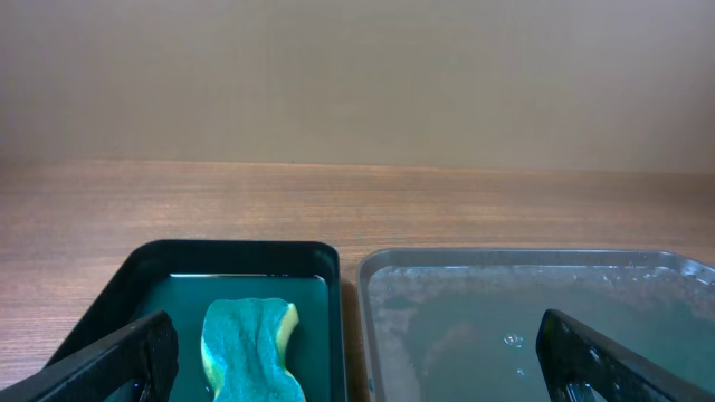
Which one's nearer, the surface at (299, 352) or the black bin at (158, 259)?
Answer: The surface at (299, 352)
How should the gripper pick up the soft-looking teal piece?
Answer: Squeeze it gently from its sides and lift it slowly in case it drips.
Tell me how far into the scene the surface at (64, 273) sits, measured from the camera. Give it in meters.
Answer: About 0.347 m
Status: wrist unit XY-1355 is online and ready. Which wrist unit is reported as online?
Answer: Unit XY-1355
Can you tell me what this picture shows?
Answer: Two trays sit side by side on a wooden surface, the left one holding a teal and pale yellow sponge-like piece and the right one holding some liquid, with dark gripper fingers at the lower edges.
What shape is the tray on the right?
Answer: It looks like a rectangle with rounded corners.
distance from camera to the surface at (609, 66) in meters?
Answer: About 0.574 m
Is the surface at (407, 230) farther from the camera than the surface at (117, 255), or is it the other way around?
Answer: The surface at (407, 230)
